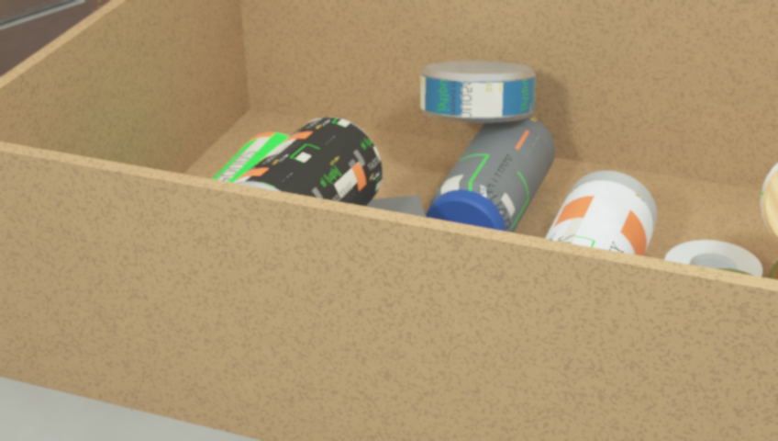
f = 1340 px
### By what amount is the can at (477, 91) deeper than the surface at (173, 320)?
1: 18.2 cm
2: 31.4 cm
1

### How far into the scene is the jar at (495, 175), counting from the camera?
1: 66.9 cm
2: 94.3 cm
2

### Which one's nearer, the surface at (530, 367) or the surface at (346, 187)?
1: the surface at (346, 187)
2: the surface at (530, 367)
2

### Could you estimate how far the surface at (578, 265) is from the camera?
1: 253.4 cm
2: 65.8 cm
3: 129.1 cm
2

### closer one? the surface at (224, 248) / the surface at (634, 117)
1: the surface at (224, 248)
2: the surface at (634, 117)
1

